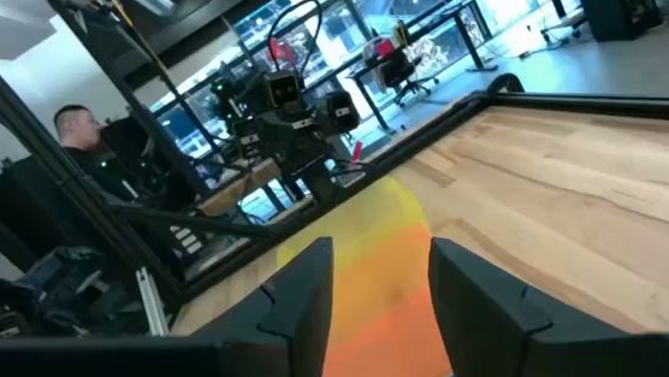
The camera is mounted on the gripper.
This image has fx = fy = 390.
Question: How far would I have to move to get from pixel x=40, y=233 to pixel x=388, y=115 in a straight line? (Unit: mm) Number only.
Answer: 3105

Question: Camera-to-pixel x=388, y=115 range? (Unit: mm) Number only.
Answer: 4059

Question: distance camera pixel x=40, y=233
(Unit: mm) Number only.
Answer: 2823

Question: Range to pixel x=661, y=353? (Unit: mm) Number only.
Answer: 37

Question: From the camera's point of view, is pixel x=544, y=207 or pixel x=605, y=302 farther away?
Answer: pixel x=544, y=207

Question: I'm trying to tell which is farther from the camera, pixel x=511, y=47 or pixel x=644, y=113.
Answer: pixel x=511, y=47

